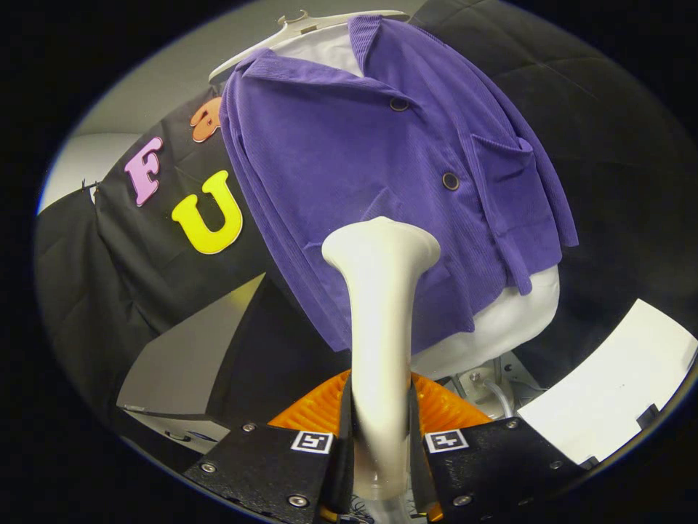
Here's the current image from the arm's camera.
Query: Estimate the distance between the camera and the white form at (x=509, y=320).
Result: 11.0 inches.
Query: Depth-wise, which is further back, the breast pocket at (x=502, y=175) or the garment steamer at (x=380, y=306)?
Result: The breast pocket.
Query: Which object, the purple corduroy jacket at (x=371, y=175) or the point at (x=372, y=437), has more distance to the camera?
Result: The purple corduroy jacket at (x=371, y=175).
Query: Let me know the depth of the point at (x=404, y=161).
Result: 9.7 inches.
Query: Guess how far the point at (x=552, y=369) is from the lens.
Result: 27.4 inches.
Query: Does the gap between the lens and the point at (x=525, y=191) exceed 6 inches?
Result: Yes.
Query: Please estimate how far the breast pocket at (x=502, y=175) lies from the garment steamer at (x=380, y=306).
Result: 9.6 inches.
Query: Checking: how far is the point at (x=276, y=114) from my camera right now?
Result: 9.2 inches.
